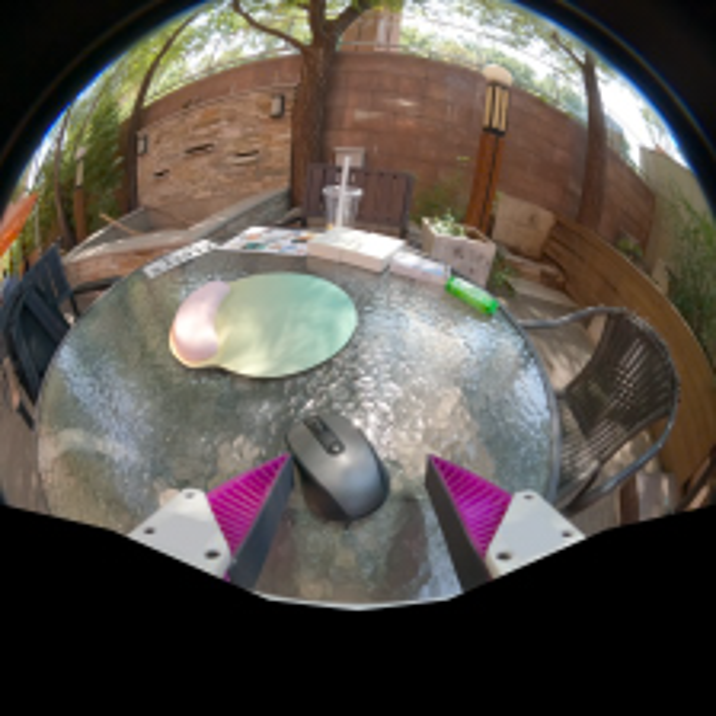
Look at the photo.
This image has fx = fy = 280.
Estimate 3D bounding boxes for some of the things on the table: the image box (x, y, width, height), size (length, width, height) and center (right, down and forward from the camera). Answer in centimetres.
- gray computer mouse: [288, 412, 102, 109], [7.9, 5.7, 3.2], [-1.5, 8.1, 19.1] cm

